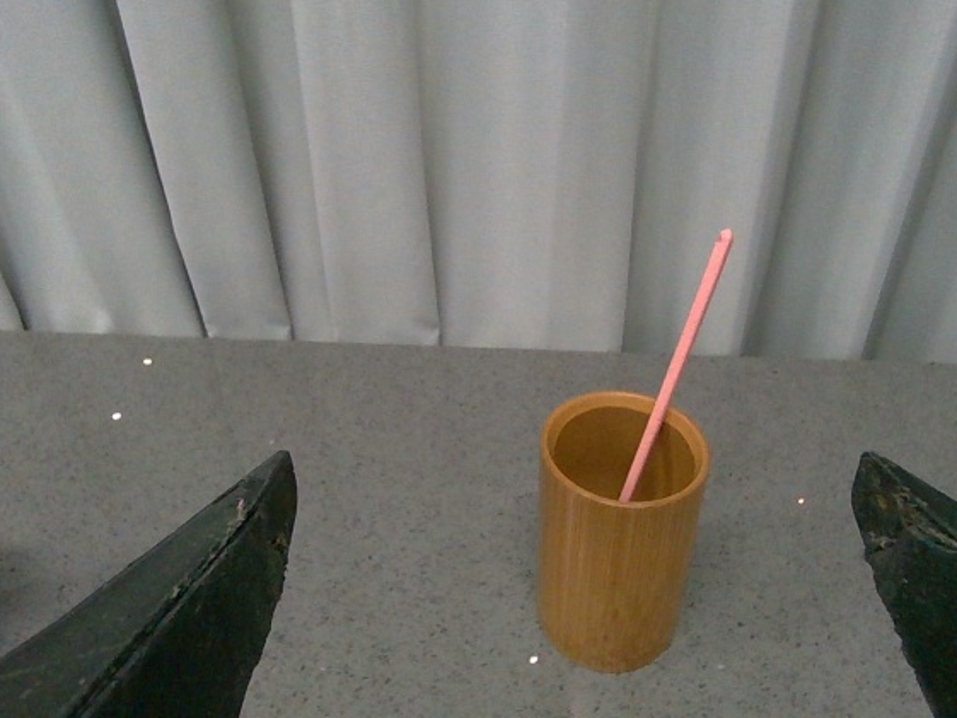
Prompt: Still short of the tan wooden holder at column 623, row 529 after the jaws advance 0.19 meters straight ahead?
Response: No

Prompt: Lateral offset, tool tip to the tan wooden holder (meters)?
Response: 0.044 meters to the right

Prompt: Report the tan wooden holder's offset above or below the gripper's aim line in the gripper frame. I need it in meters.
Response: 0.165 meters down

